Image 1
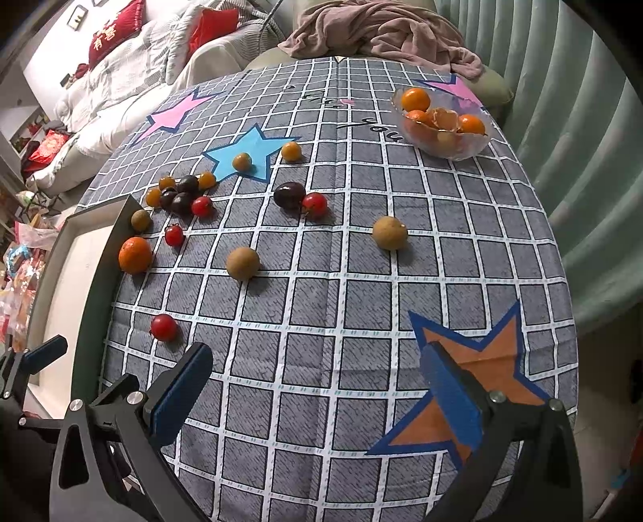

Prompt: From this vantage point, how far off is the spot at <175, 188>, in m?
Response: 0.26 m

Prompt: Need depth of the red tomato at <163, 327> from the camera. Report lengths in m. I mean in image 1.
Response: 0.17 m

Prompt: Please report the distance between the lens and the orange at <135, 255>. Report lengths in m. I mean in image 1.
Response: 0.19 m

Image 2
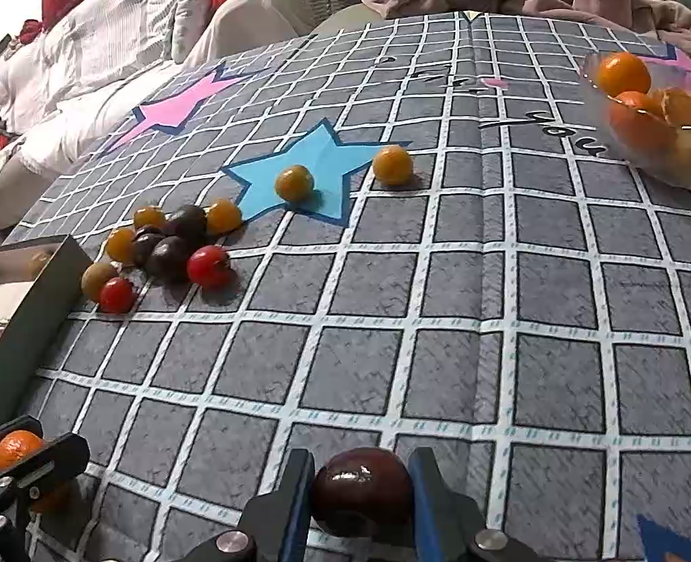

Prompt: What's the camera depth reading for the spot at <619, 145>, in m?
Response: 0.19 m

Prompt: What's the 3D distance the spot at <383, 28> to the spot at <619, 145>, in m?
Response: 0.39 m

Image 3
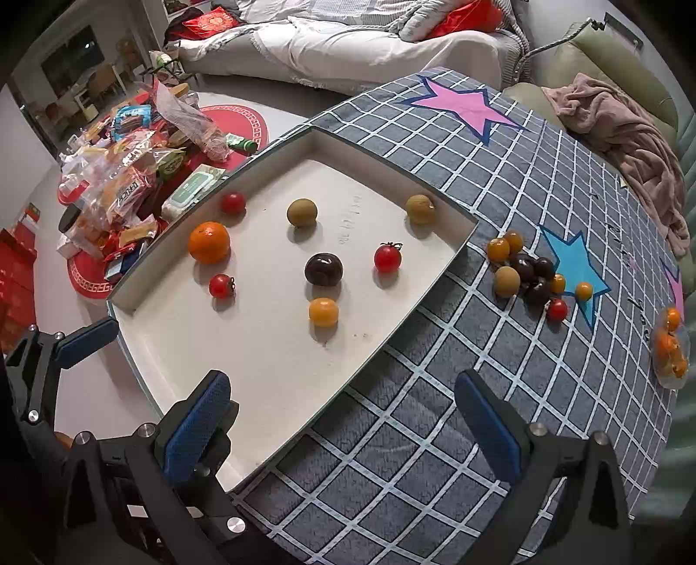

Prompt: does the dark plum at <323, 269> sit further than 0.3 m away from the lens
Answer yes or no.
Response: No

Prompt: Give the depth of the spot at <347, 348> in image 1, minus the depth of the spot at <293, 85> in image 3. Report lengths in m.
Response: -1.15 m

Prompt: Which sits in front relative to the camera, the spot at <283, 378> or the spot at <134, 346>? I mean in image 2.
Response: The spot at <283, 378>

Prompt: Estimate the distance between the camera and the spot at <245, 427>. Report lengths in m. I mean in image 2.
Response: 0.15 m

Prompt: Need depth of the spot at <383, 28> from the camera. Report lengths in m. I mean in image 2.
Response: 0.48 m

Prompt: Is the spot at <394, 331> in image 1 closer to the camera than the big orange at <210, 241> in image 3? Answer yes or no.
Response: Yes

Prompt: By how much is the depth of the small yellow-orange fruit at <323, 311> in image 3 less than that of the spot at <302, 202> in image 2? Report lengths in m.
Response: 0.05 m

